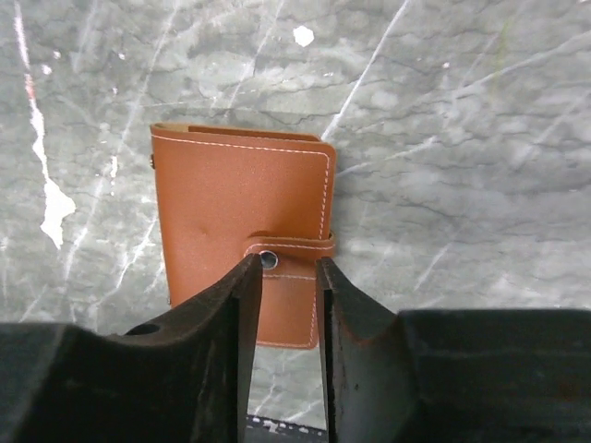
[INFO] further back: pixel (302, 210) or pixel (130, 287): pixel (130, 287)
[INFO] camera depth of pixel (45, 31) (cm): 14.8
[INFO] distance camera to pixel (455, 226) (cm): 16.4
[INFO] pixel (348, 120) z distance from camera (cm): 15.0
